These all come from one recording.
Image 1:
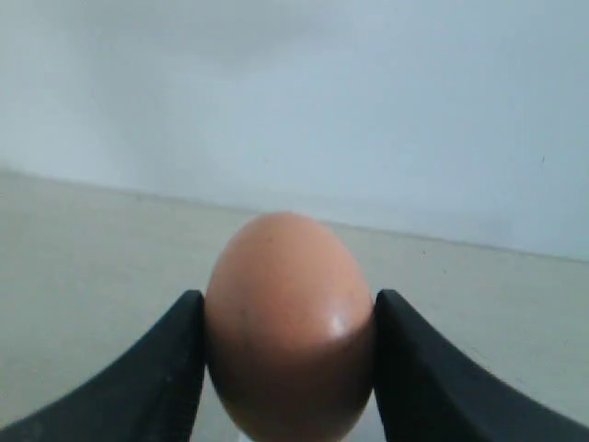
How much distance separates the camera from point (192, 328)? 9.9 centimeters
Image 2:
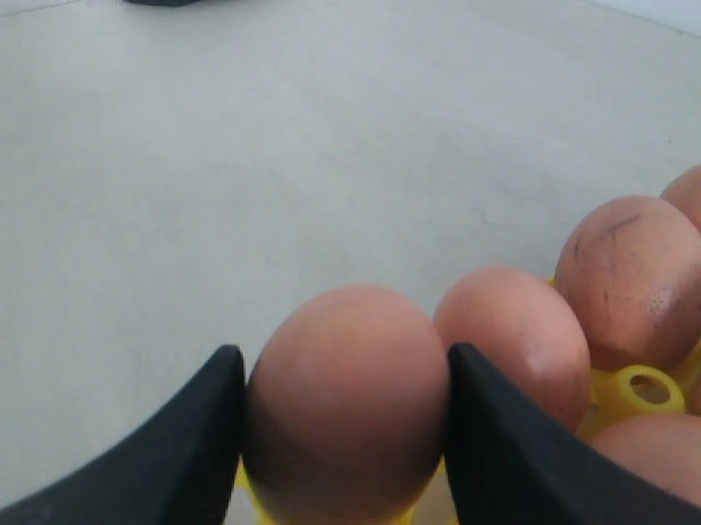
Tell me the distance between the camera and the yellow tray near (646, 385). 14.4 centimeters
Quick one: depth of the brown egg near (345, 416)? 9.4 centimeters
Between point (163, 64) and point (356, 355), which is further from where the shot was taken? point (163, 64)
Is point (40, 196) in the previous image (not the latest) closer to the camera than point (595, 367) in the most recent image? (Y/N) N
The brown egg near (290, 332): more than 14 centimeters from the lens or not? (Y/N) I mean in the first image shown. N
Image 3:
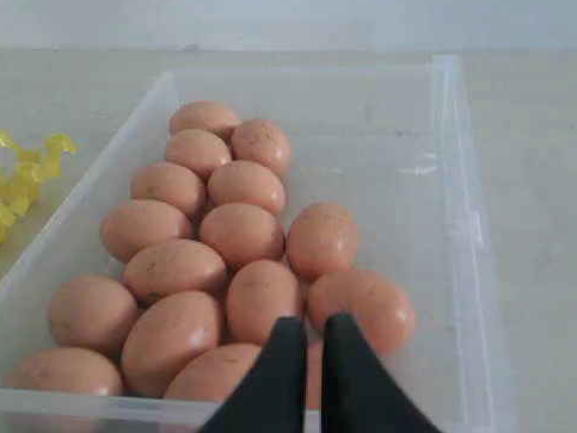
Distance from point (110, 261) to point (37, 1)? 43.4 centimeters
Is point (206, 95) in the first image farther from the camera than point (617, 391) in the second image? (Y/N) Y
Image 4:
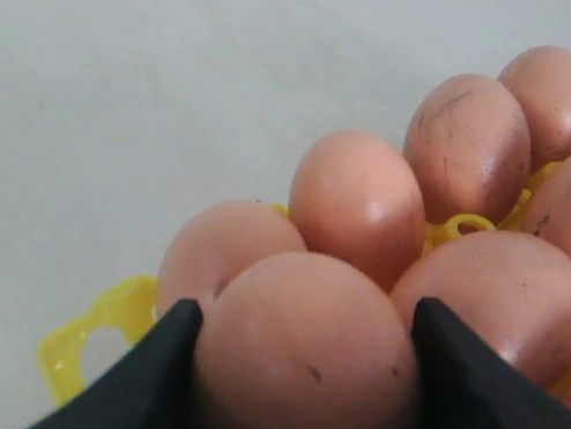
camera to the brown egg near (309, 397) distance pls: 8.9 centimeters
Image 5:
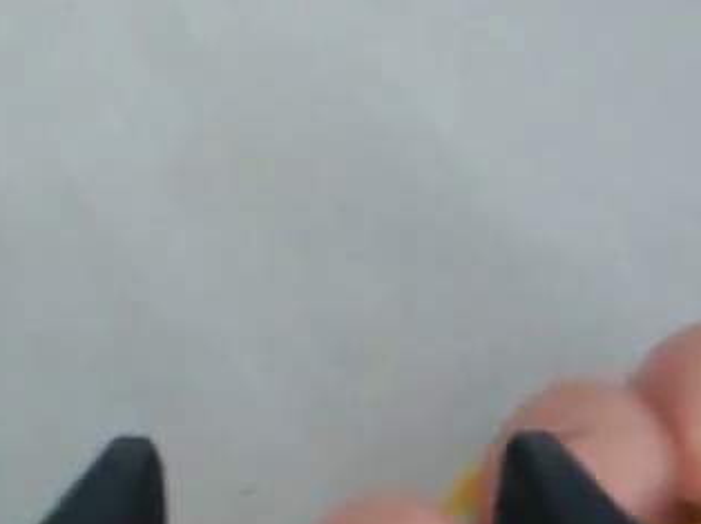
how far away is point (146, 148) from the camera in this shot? 39.9 centimeters
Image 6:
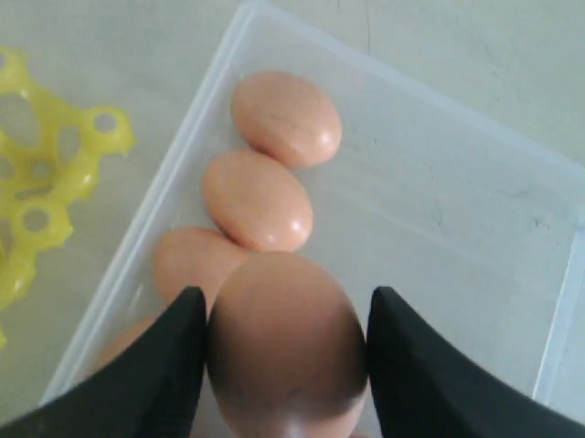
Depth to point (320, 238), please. 24.9 centimeters
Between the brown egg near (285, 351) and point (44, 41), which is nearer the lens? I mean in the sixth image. the brown egg near (285, 351)
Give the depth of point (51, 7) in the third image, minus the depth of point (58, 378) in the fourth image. 51.6 centimeters
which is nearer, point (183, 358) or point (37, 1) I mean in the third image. point (183, 358)
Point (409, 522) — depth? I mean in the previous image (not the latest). 22.4 centimeters
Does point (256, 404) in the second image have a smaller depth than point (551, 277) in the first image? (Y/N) Y
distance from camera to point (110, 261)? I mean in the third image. 39.5 centimeters
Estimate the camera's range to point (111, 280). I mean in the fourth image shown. 22.6 centimeters
